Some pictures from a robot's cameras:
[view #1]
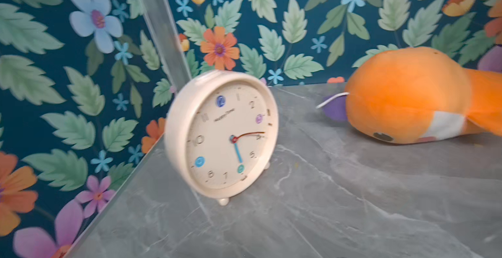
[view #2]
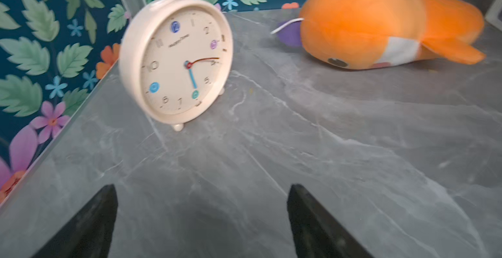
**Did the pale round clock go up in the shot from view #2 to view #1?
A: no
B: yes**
A

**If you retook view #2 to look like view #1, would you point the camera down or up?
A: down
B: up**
B

